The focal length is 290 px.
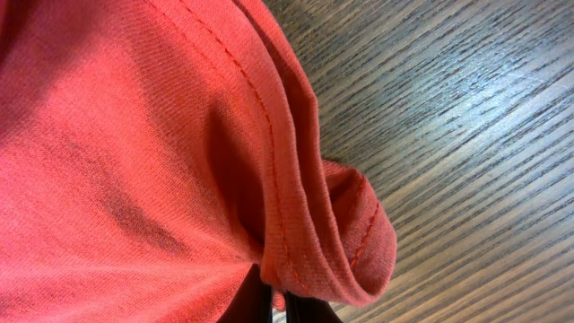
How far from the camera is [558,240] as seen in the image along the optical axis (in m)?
0.105

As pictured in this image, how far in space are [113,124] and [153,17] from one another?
0.031 metres

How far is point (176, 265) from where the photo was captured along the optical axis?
3.86 inches

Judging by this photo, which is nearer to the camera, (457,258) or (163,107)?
(163,107)

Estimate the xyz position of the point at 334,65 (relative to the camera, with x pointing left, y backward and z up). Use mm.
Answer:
(-13, -75, 25)

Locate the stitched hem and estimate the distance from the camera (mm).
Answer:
(267,117), 80 mm

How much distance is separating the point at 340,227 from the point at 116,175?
0.069 m

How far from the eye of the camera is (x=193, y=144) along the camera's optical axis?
0.278 ft

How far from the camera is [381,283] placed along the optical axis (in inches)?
3.77

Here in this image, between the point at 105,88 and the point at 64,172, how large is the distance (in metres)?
0.029

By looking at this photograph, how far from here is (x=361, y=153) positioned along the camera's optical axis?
3.36 inches

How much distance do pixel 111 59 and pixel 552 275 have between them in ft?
0.551

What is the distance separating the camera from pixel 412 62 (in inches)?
3.00

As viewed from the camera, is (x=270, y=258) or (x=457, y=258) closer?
(x=270, y=258)

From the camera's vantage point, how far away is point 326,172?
0.086 metres

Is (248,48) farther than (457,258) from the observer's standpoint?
No

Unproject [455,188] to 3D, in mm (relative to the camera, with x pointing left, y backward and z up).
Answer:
(-55, -93, -9)

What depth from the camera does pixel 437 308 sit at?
0.374ft
